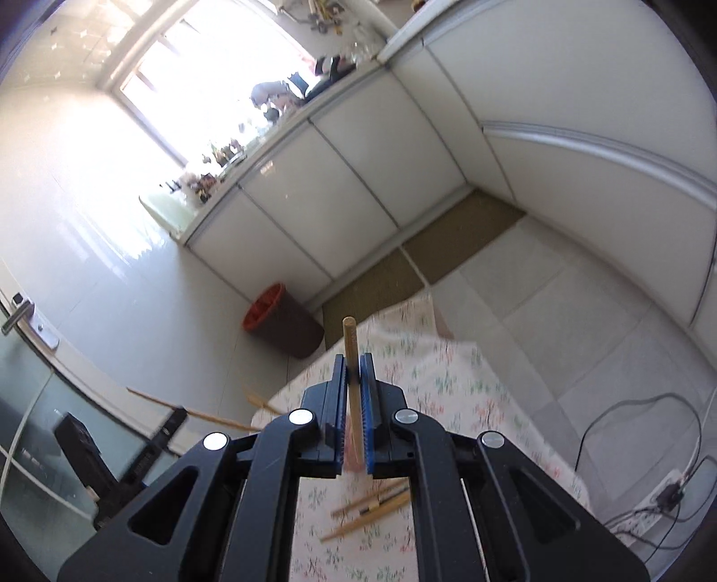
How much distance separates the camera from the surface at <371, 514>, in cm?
I'd estimate 32.7 centimetres.

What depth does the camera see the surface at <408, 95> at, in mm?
It's roughly 907 millimetres from the lens.

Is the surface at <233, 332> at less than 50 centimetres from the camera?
No.

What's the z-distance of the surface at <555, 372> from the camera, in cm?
It's roughly 50.5 centimetres from the lens.

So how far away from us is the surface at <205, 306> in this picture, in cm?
Roughly 105.5 centimetres.

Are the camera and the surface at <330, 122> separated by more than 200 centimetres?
No.

